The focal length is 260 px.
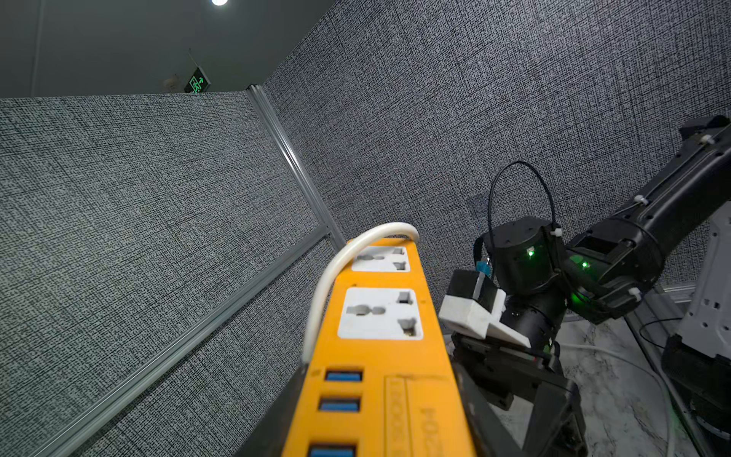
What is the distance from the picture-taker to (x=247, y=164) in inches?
28.97

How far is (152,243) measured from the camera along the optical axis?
51.8 cm

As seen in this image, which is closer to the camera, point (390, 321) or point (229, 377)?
point (390, 321)

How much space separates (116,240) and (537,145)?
2.938 ft

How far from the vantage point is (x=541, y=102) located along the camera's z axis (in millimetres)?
561

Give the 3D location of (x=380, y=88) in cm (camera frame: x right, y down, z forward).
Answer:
(1.9, -35.7, 67.4)

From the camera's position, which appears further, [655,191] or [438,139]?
[438,139]

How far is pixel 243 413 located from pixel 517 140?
2.861 ft

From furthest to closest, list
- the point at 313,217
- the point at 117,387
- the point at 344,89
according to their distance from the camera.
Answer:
1. the point at 313,217
2. the point at 344,89
3. the point at 117,387

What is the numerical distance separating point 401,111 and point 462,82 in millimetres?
156

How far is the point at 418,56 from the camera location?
612mm

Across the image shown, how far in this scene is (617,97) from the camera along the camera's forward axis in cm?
51.3

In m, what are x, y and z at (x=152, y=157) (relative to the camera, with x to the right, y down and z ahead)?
(-0.483, -0.156, 0.557)

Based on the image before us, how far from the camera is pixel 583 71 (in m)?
0.517

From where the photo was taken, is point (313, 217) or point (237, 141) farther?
point (313, 217)

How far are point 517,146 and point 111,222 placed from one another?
86.6cm

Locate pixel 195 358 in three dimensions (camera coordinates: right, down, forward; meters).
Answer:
(-0.376, 0.245, 0.536)

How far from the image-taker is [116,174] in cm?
50.2

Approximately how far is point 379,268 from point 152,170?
2.183 ft

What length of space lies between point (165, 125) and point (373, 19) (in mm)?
545

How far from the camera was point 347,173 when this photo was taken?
812mm

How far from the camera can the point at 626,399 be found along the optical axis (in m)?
0.472

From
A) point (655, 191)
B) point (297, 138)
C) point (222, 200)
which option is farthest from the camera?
point (297, 138)
